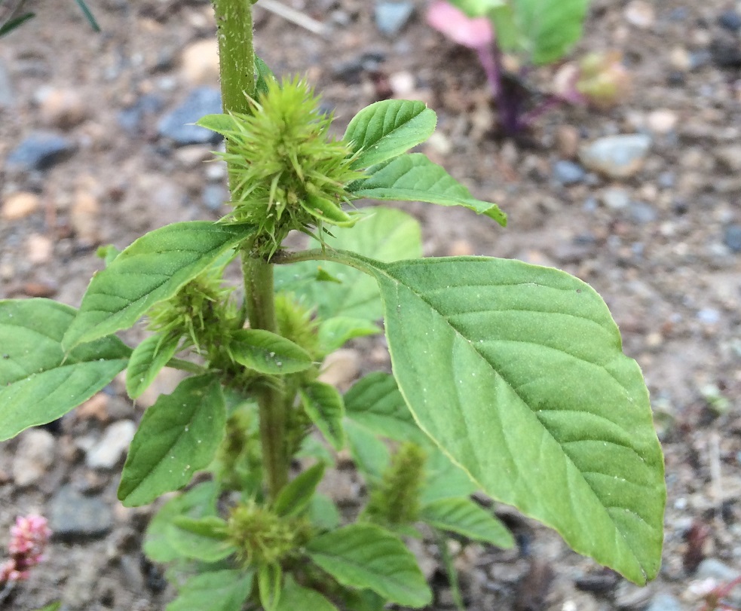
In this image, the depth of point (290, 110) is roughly 151 mm.
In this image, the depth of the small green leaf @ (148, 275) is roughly 154 mm.
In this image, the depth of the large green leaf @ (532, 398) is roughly 152 mm.
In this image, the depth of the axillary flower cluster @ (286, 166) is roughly 154 mm.
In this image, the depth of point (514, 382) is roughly 153 mm.
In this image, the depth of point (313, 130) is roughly 155 mm.
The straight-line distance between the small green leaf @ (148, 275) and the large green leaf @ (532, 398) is 59 mm.
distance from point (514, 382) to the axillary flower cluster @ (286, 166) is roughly 46 mm
